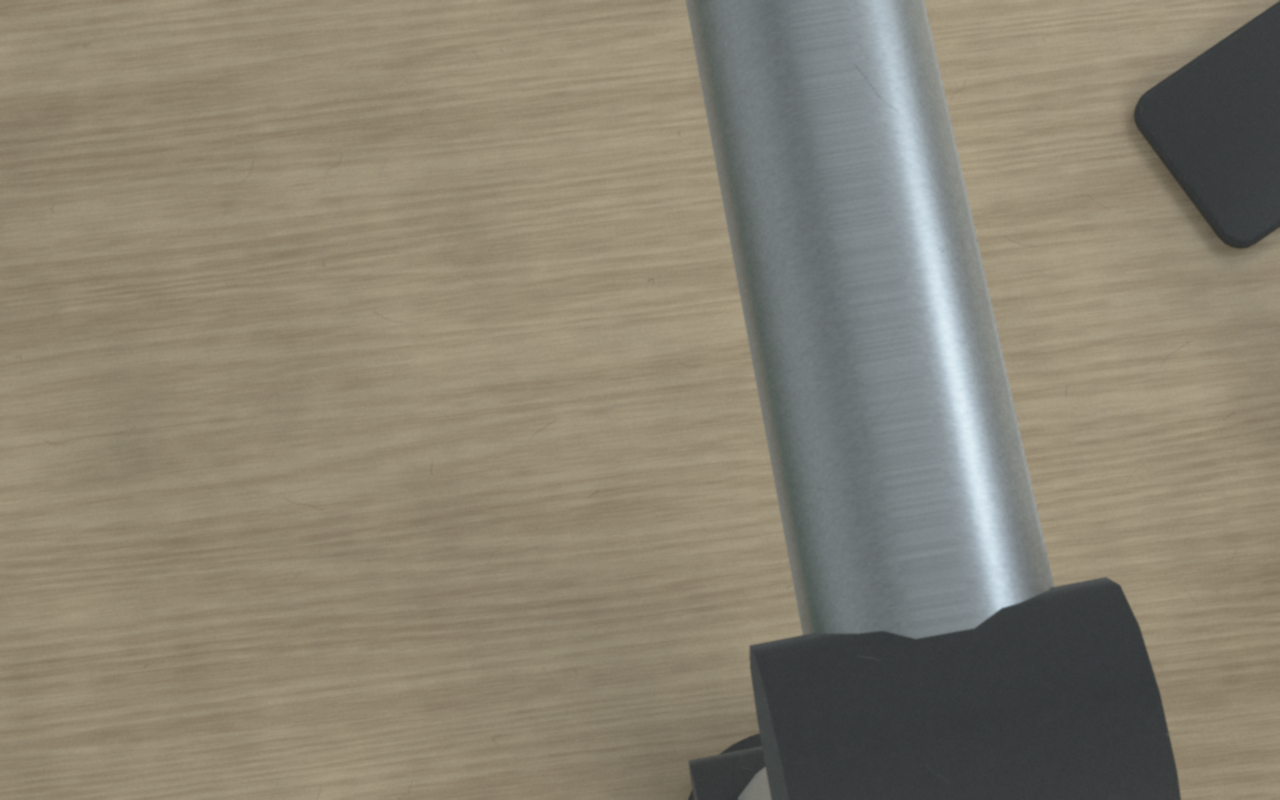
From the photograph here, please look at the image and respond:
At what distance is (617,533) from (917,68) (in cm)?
62.8

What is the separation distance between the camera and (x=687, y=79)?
1.25 meters

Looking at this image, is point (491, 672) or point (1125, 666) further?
point (491, 672)

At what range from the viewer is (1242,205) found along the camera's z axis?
1.23 m

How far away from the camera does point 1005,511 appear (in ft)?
1.83

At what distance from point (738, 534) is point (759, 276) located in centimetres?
63.2

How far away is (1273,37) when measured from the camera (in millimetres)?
1239

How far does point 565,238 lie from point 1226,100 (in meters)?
0.26

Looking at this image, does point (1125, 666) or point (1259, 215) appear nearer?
point (1125, 666)

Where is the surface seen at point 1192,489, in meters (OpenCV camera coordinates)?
(0.206, 0.033, 1.216)

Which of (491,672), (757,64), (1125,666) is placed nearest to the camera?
(1125,666)

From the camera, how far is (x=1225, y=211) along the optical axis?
1.23 meters

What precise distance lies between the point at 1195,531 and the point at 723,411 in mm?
181

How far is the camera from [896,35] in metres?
0.60

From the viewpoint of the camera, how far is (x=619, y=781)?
1.20m

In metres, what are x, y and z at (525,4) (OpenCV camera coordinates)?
(-0.044, -0.152, 1.250)

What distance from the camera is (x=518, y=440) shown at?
1.22 metres

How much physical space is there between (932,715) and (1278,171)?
0.74 metres

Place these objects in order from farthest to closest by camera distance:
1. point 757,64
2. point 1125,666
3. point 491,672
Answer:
point 491,672, point 757,64, point 1125,666

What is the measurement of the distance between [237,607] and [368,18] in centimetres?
23.1

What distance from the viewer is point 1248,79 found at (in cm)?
123.6

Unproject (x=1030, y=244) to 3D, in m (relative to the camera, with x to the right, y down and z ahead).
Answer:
(0.148, -0.059, 1.233)
